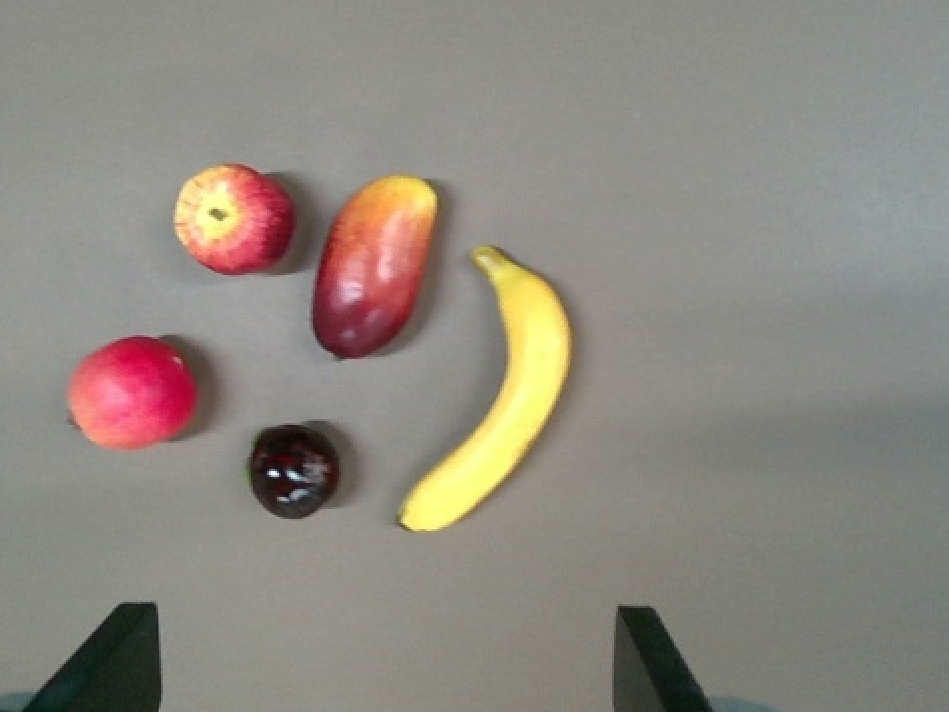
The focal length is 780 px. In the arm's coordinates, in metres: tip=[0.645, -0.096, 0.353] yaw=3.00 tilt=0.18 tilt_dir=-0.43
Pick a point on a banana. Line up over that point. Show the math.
Banana: pixel (503, 395)
Where the gripper would land: (506, 433)
Gap right in the image: about -0.001 m
Gap up in the image: about 0.023 m
Image right, in the arm's axes = (cos(yaw), sin(yaw)) = (cos(3.00), sin(3.00)) = (-0.990, 0.141)
Image up, in the arm's axes = (-sin(yaw), cos(yaw)) = (-0.141, -0.990)
Move = gap right * image right + gap up * image up = -0.001 * (-0.990, 0.141) + 0.023 * (-0.141, -0.990) = (-0.002, -0.023) m
Goal = tip + move = (0.645, -0.096) + (-0.002, -0.023) = (0.643, -0.119) m
Distance to move = sqrt((-0.002)^2 + (-0.023)^2) = 0.023 m
Already lined up (within 0.02 m)? 0.023 >= 0.02, so no
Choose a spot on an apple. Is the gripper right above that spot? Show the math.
Apple: pixel (232, 220)
Where the gripper would land: (506, 433)
Gap right in the image: about -0.163 m
Gap up in the image: about 0.134 m
Image right, in the arm's axes = (cos(yaw), sin(yaw)) = (cos(3.00), sin(3.00)) = (-0.990, 0.141)
Image up, in the arm's axes = (-sin(yaw), cos(yaw)) = (-0.141, -0.990)
Move = gap right * image right + gap up * image up = -0.163 * (-0.990, 0.141) + 0.134 * (-0.141, -0.990) = (0.142, -0.156) m
Goal = tip + move = (0.645, -0.096) + (0.142, -0.156) = (0.787, -0.252) m
Distance to move = sqrt(0.142^2 + (-0.156)^2) = 0.211 m
Lined up (within 0.02 m)? 0.211 >= 0.02, so no
